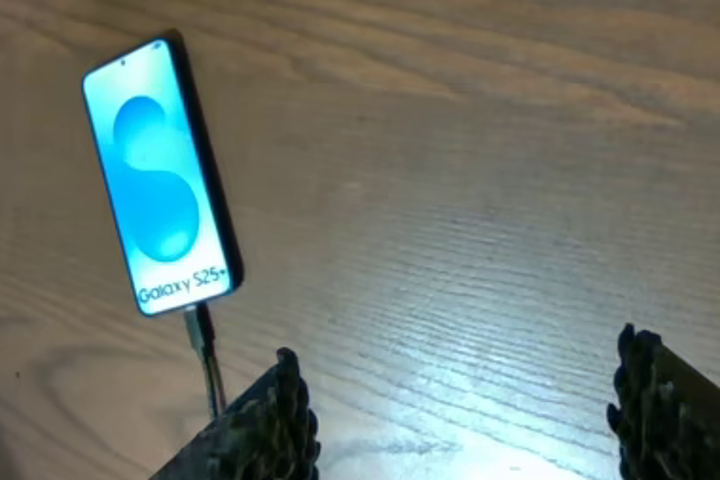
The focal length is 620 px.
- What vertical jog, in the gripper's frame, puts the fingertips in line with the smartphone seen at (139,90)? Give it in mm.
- 33 mm down
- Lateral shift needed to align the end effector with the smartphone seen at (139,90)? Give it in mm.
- 185 mm to the left
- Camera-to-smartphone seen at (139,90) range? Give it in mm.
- 369 mm
